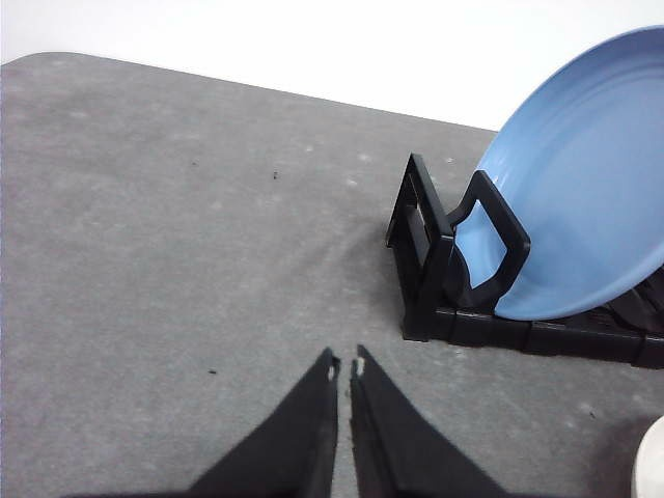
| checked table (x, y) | no checked table in this image |
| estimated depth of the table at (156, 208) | 0.377 m |
